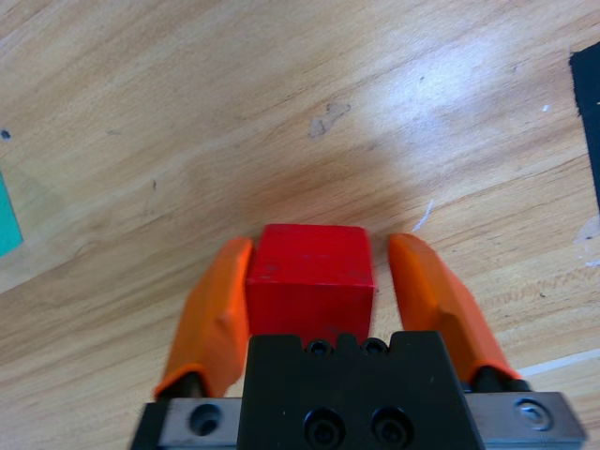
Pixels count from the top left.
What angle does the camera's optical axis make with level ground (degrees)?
64 deg
